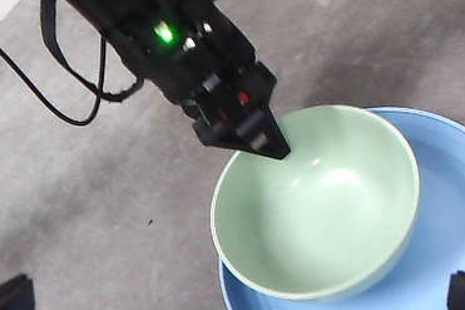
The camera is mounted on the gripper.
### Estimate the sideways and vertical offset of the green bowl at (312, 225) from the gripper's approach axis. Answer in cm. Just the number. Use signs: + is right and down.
5.0, 11.6

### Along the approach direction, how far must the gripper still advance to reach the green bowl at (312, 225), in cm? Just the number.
24.5

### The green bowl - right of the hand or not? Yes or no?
Yes.

